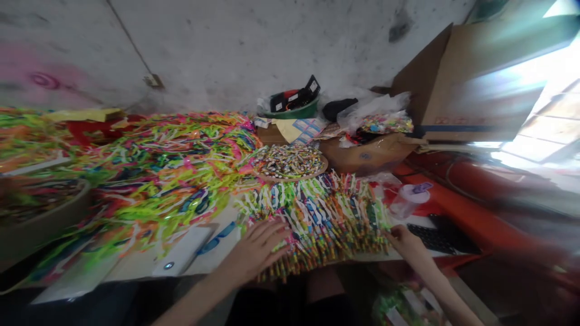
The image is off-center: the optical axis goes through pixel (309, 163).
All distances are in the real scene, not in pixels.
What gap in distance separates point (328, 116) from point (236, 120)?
573mm

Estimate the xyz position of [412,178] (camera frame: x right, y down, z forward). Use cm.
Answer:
(59.6, 11.5, 82.5)

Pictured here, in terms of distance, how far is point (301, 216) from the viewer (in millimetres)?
451

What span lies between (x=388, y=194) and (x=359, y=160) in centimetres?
25.8

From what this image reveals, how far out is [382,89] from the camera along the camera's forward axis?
1.122m

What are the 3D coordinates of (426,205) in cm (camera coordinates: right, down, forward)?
(52.5, 24.9, 63.8)

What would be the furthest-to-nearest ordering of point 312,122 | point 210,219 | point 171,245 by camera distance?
point 312,122
point 210,219
point 171,245

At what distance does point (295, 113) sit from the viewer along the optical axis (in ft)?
2.427

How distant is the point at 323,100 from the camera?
0.890m

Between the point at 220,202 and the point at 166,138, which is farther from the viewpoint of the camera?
the point at 166,138

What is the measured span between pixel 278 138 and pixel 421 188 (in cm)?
72.3

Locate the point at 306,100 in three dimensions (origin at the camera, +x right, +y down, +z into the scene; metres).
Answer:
(-0.017, -0.429, 0.739)

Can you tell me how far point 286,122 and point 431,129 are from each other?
723 millimetres

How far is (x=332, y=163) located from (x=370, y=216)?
1.226 feet

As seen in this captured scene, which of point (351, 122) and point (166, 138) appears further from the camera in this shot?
point (166, 138)

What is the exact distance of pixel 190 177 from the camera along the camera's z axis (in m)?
0.622

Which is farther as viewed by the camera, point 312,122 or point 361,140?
point 312,122

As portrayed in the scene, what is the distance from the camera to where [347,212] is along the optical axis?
1.599 ft

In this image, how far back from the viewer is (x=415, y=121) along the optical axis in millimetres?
712

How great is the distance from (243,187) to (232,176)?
9.5 centimetres

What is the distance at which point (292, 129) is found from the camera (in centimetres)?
79.6

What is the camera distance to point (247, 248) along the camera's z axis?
24.1 centimetres

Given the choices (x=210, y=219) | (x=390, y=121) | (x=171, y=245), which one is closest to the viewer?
(x=171, y=245)
